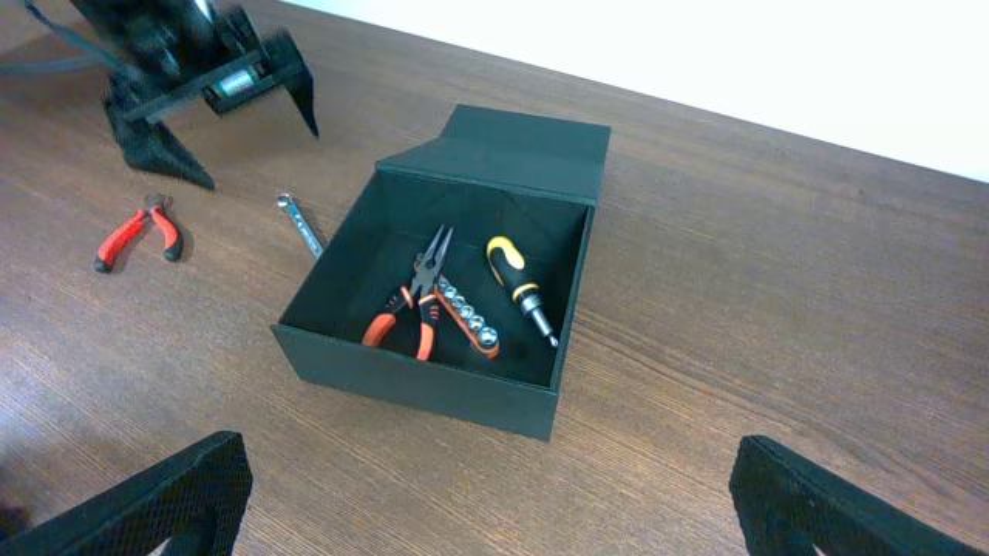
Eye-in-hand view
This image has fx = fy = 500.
> do i go right to grab the yellow-black screwdriver near (506, 261)?
Yes
> In the direction the gripper is pointing, how far off is the yellow-black screwdriver near (506, 261), in inches?
13.6 inches
